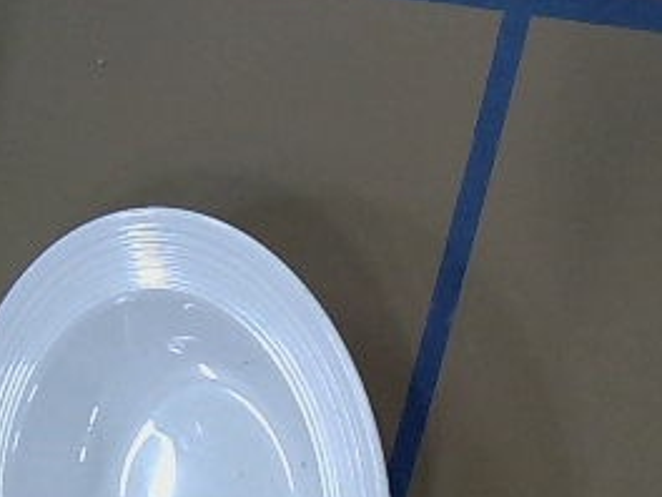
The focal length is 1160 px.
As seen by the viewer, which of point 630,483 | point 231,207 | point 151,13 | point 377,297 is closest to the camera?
point 630,483

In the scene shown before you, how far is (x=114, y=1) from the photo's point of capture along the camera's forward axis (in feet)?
1.617

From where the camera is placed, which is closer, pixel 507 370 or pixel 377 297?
pixel 507 370

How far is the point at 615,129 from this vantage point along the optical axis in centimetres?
34.6

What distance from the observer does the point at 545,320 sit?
1.159 feet

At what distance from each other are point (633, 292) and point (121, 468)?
218 millimetres

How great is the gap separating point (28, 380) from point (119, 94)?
122 mm

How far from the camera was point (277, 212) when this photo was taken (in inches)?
16.81

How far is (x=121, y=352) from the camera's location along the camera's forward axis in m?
0.443

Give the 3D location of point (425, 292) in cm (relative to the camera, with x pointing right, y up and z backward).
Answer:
(3.1, -1.5, -38.2)

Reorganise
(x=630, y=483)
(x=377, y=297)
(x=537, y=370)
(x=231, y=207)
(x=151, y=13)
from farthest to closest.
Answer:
(x=151, y=13), (x=231, y=207), (x=377, y=297), (x=537, y=370), (x=630, y=483)

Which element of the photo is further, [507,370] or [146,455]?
[146,455]

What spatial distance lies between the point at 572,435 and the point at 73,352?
203 millimetres

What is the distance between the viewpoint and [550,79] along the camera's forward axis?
36.1 centimetres

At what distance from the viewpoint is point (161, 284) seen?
0.418 metres

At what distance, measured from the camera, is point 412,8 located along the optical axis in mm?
397

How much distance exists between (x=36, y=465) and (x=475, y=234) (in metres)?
0.207

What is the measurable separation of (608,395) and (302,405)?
98mm

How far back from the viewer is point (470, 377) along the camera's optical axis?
1.206 ft

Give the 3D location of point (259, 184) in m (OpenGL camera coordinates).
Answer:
(-0.026, 0.023, -0.433)

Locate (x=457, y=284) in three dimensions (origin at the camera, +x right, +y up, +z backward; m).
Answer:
(0.041, -0.012, -0.375)

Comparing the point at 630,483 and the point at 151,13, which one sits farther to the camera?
the point at 151,13
